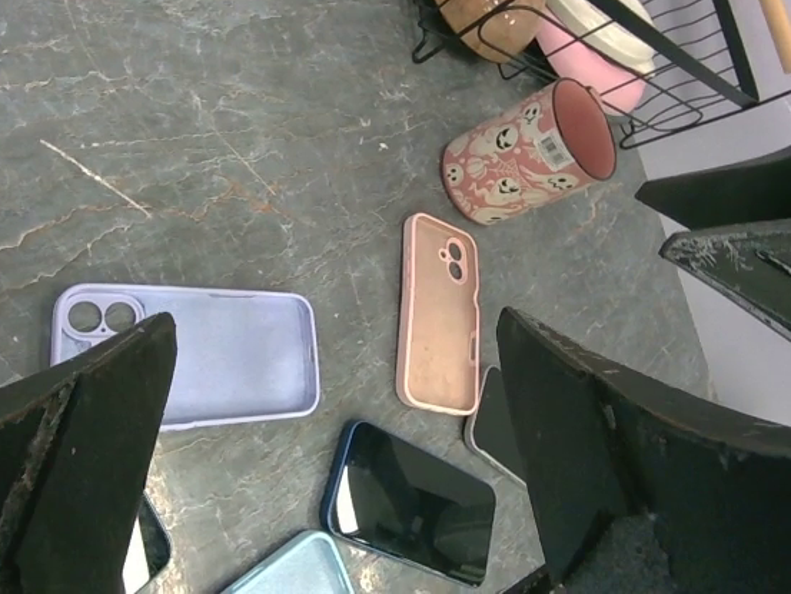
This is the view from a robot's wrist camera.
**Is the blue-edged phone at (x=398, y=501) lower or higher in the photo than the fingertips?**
lower

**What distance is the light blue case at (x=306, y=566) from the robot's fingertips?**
23 centimeters

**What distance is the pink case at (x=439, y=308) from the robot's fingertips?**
31 centimeters

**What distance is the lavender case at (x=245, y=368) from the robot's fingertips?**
20 centimeters

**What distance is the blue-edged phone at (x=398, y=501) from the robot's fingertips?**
26 centimeters

